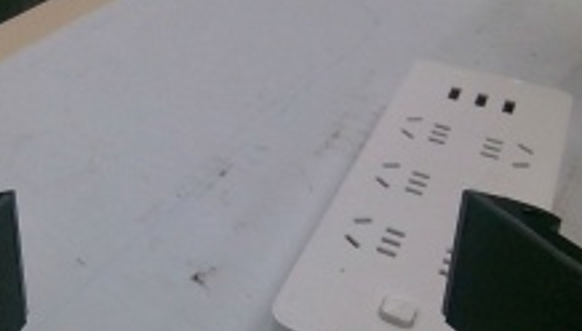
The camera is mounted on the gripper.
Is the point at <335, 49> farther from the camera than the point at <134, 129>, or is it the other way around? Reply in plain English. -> Depth comparison of the point at <335, 49> and the point at <134, 129>: the farther is the point at <335, 49>.
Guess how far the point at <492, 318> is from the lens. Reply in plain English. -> Seen from the camera, the point at <492, 318> lies at a depth of 9.5 centimetres.
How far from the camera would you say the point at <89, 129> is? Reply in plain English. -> The point at <89, 129> is at a depth of 34.8 centimetres.
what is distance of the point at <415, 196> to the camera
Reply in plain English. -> In camera coordinates, the point at <415, 196> has a depth of 27.7 centimetres.
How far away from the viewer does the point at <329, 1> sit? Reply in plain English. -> The image puts the point at <329, 1> at a depth of 49.9 centimetres.
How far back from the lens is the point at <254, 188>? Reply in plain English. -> In this image, the depth of the point at <254, 188> is roughly 31.7 centimetres.
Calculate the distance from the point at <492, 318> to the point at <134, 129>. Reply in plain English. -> Going straight from the point at <492, 318> to the point at <134, 129> covers 28.9 centimetres.
